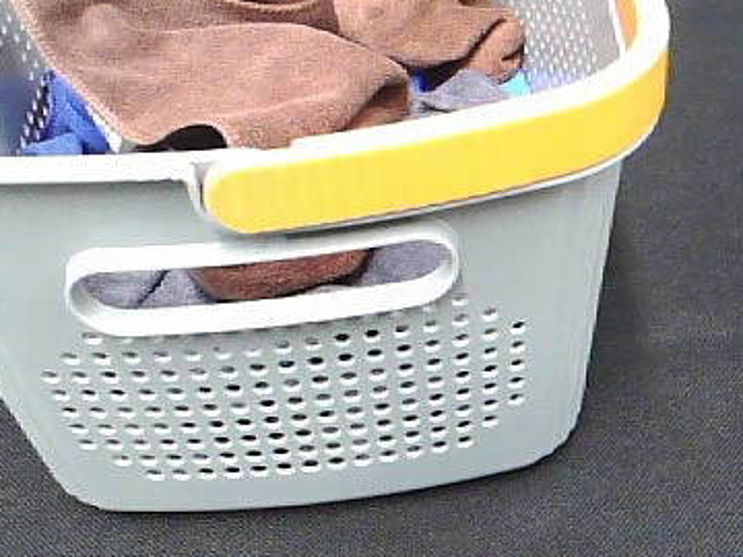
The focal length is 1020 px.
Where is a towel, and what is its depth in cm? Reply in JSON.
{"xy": [223, 50], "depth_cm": 44.5}
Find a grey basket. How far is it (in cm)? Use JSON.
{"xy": [318, 378], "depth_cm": 35.8}
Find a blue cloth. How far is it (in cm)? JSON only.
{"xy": [71, 120], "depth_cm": 49.1}
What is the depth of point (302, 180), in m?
0.279
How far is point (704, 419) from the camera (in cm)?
44.9
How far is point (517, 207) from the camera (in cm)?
30.8
